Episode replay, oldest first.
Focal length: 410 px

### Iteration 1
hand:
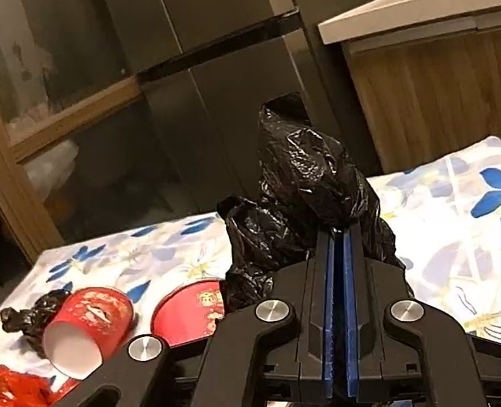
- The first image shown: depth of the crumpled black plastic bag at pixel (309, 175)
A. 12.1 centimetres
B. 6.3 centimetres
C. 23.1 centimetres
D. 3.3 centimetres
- A.

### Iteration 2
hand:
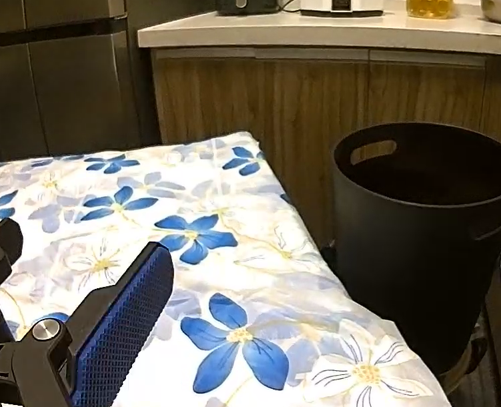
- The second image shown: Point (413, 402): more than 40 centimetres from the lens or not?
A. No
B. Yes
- A.
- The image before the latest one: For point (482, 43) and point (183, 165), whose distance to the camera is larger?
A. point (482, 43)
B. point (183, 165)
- B.
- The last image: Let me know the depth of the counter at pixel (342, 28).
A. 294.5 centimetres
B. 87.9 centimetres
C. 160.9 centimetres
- B.
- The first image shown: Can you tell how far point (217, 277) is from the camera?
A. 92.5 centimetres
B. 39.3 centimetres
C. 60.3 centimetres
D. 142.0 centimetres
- B.
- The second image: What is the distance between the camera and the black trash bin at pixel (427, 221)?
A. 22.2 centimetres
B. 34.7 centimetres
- B.
